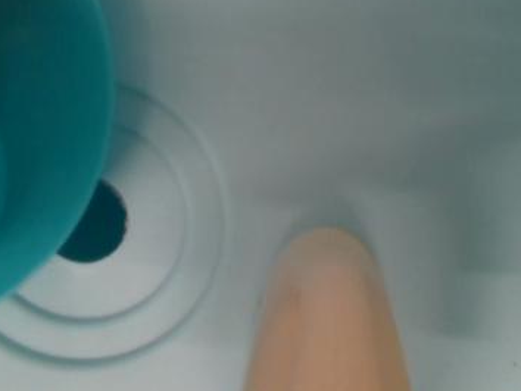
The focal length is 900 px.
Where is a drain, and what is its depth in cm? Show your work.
Pixel: (105, 300)
Edge pixels: (60, 357), (195, 136)
Apparent size = √((195 - 60)² + (357 - 136)²) = 259 px
Real size ≈ 5.3 cm
Distance = focal length · real size / apparent size = 900 · 5.3 / 259 = 18.4 cm
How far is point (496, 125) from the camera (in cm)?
17.8
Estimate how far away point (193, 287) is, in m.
0.18
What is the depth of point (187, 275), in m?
0.18
